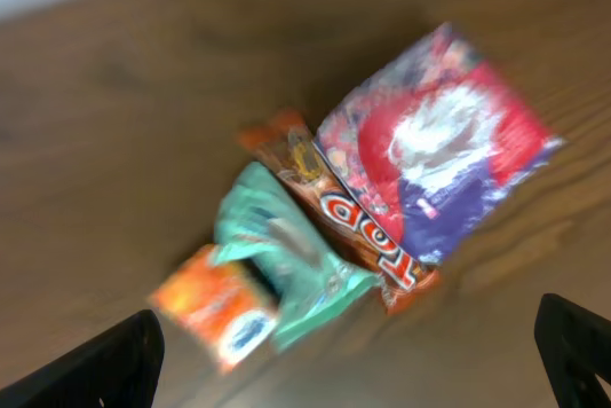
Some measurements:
Prompt: For a loop over y counting up from 0 in top-left-origin pixel coordinates, which is reached first, the orange pack at (211, 298) or the green packet at (267, 234)?
Response: the green packet

Prompt: Which side should I shove the orange pack at (211, 298) from, right or left, so it slides out of the frame across the more distant side edge?
Response: left

